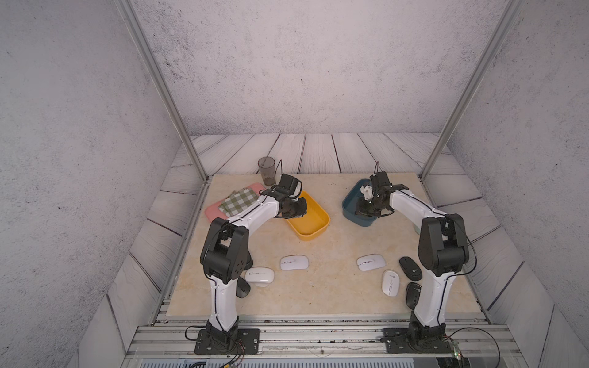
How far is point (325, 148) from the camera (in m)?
1.145
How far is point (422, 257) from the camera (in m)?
0.577
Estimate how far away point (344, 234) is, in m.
1.015
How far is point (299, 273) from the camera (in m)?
0.899
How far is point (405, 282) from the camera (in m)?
0.873
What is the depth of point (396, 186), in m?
0.753
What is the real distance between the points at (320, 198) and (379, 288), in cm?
48.4
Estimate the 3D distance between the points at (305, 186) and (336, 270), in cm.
46.8
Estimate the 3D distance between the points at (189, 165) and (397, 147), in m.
1.032
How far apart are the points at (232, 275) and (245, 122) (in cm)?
73.1
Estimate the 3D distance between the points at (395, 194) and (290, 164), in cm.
63.6
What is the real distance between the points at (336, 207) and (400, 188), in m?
0.413
